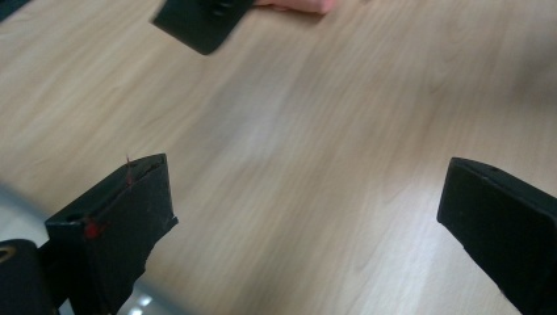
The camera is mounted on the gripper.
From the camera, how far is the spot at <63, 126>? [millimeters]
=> It's about 274 mm away.
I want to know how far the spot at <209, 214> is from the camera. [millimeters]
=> Around 233 mm.
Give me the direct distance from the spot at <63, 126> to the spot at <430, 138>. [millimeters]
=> Roughly 346 mm in a straight line.
